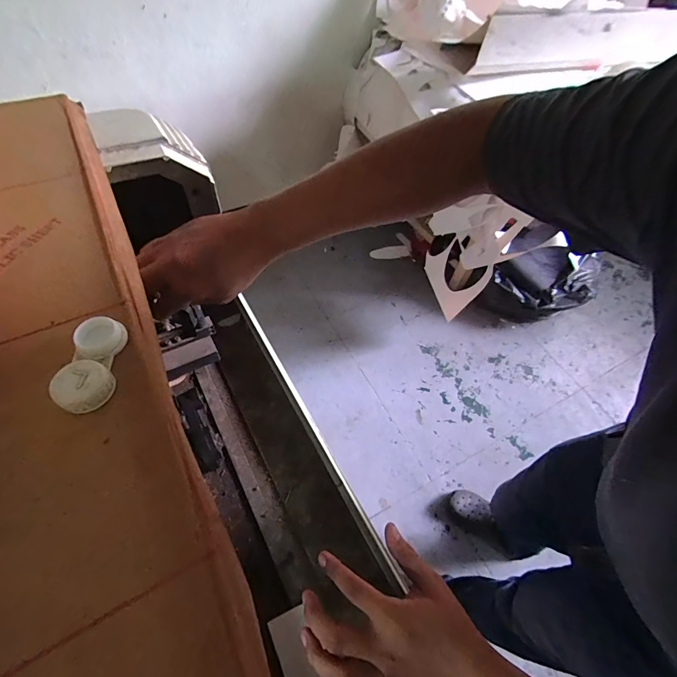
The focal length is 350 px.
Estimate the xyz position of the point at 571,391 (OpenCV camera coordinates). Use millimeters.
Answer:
(1125, 254, 1694)

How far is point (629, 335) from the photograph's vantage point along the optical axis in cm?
194.2

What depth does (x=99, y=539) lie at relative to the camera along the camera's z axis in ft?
0.512

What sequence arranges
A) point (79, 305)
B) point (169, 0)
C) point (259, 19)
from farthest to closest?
point (259, 19), point (169, 0), point (79, 305)

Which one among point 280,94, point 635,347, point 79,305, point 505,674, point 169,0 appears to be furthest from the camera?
point 635,347

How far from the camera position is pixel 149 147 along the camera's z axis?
425 millimetres

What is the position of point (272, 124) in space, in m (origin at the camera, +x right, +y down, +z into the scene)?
(-0.332, -1.075, 1.765)

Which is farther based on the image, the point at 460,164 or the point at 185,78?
the point at 185,78

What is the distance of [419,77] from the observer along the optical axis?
135.2 cm

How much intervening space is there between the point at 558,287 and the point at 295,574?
73.01 inches

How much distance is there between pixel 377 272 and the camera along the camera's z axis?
2166 millimetres

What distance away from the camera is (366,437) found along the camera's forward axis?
1.453m

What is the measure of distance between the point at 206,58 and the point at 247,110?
0.848 ft

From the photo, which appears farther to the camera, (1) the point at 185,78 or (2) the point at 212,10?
(1) the point at 185,78

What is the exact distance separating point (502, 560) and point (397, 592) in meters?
1.099

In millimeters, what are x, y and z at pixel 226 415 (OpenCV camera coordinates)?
(-170, 117, 531)

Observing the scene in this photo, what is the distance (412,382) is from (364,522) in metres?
1.238

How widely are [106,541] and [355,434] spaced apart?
134.7 cm

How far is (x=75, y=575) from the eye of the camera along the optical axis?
0.147m

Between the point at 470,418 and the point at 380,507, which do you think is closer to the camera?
the point at 380,507

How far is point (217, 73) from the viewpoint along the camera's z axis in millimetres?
1509

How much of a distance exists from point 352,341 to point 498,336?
0.774 meters

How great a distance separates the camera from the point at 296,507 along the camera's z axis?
0.465 metres
